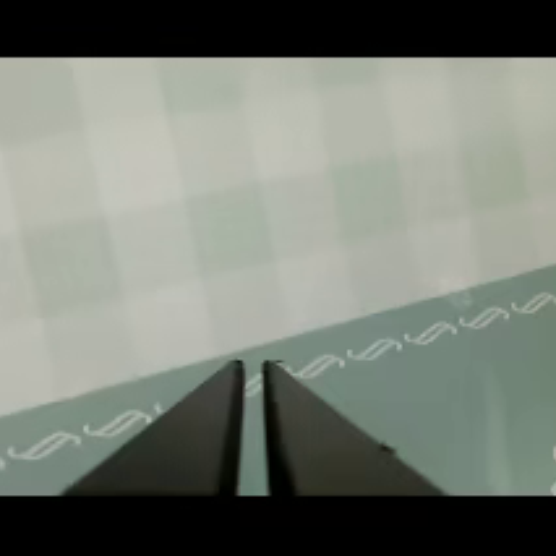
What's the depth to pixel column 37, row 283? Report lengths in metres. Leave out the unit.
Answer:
0.291
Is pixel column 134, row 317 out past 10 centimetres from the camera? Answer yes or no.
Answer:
Yes.
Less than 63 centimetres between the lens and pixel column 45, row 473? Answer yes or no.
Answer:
Yes.
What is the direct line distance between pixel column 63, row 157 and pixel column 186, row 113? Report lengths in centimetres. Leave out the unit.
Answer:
6.3
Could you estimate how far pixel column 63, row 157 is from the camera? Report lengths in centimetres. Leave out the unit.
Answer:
29.2
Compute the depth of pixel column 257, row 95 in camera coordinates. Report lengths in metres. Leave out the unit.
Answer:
0.320
